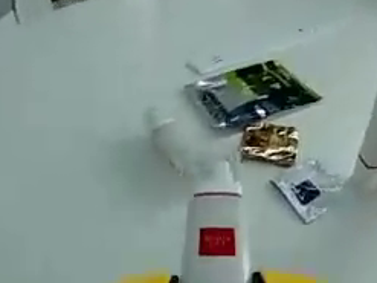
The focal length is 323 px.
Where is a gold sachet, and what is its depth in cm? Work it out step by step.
Location: (270, 141)
Edges: (241, 139), (298, 148)
Apparent span = √((298 - 241)² + (148 - 139)²) = 58 px
Real span ≈ 6.5 cm
Depth = focal length × real span / apparent span = 323 × 6.5 / 58 = 36.2 cm
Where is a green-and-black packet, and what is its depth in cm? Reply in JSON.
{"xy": [252, 89], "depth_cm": 43.4}
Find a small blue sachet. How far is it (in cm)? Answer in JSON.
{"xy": [301, 191], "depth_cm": 29.6}
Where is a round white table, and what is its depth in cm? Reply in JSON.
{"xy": [57, 158], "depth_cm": 36.3}
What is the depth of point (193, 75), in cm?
48.0
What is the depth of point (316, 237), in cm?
25.9
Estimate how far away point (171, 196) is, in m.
0.31
